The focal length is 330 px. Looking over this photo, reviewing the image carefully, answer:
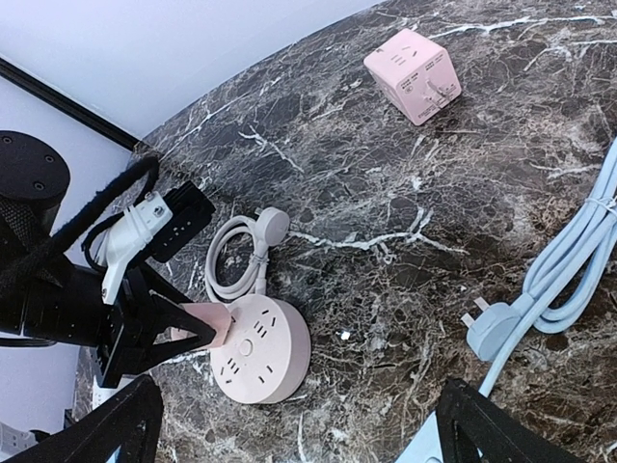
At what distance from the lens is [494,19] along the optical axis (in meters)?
0.272

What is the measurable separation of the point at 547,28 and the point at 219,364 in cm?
47.3

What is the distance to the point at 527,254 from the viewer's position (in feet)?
0.639

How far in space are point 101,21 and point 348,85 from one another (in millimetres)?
505

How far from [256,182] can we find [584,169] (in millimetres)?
345

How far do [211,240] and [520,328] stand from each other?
1.163ft

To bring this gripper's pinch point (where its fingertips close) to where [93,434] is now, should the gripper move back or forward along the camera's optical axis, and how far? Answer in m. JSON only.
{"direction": "back", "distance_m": 0.036}

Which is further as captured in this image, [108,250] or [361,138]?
[361,138]

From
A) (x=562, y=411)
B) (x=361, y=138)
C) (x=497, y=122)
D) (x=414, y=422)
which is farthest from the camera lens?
(x=361, y=138)

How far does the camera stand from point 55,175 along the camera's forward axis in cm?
13.2

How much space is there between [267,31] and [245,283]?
0.437 m

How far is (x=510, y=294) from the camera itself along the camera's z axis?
0.635 feet

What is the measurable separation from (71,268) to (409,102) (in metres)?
0.293

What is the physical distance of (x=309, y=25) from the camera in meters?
0.482

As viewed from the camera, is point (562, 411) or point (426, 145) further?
point (426, 145)

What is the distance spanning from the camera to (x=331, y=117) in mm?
365

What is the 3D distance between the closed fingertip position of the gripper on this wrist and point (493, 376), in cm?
14.6

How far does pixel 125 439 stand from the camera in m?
0.071

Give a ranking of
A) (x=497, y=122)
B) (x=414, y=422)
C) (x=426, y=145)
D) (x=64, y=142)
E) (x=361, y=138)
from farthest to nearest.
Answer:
(x=64, y=142) → (x=361, y=138) → (x=426, y=145) → (x=497, y=122) → (x=414, y=422)

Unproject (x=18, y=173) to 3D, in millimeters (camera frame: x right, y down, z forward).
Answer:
(-130, -27, 113)

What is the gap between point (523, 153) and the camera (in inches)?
8.58

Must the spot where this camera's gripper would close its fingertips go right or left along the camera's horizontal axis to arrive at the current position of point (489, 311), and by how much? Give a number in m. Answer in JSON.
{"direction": "right", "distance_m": 0.114}

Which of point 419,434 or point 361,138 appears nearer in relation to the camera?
point 419,434

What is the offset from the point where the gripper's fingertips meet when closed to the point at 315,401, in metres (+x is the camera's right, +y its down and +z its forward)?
(0.013, 0.089, 0.158)

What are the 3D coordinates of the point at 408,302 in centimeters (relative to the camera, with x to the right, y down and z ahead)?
(8.2, 5.3, 23.8)

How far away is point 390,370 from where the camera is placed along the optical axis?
22.6 cm

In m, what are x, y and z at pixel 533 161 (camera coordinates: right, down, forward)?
(0.183, -0.056, 0.211)
